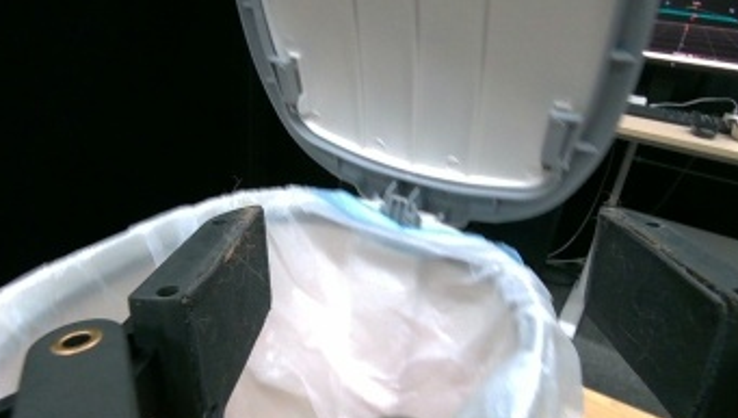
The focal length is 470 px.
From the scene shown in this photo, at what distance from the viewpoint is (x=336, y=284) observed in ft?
0.98

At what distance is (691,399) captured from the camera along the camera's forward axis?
2.72 inches

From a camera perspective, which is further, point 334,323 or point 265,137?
point 265,137

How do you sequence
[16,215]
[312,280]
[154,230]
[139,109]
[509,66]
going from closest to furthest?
[509,66]
[154,230]
[312,280]
[16,215]
[139,109]

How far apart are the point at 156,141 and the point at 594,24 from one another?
1390 mm

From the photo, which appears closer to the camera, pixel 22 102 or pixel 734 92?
pixel 22 102

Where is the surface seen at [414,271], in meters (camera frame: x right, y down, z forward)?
(0.025, 0.035, 0.260)

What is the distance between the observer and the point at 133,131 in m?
1.31

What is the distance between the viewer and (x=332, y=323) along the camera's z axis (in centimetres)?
30.6

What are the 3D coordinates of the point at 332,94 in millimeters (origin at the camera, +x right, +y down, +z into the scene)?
(-20, -65, 269)

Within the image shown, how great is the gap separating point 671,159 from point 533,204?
5.439 feet

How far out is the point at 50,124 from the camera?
1.17 m

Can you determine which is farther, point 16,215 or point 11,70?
point 16,215

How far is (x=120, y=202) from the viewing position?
1.35m

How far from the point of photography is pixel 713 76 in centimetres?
146.6

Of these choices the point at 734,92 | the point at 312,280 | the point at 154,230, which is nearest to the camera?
the point at 154,230

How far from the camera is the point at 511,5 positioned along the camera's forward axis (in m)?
0.19

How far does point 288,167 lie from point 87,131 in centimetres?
62.0

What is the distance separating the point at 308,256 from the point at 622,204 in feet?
5.66

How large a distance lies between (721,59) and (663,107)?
0.677 feet

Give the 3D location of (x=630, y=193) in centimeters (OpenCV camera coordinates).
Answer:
(96.1, -5.6, 168.1)

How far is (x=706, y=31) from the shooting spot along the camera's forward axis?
1.44 m

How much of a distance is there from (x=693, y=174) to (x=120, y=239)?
1803 millimetres
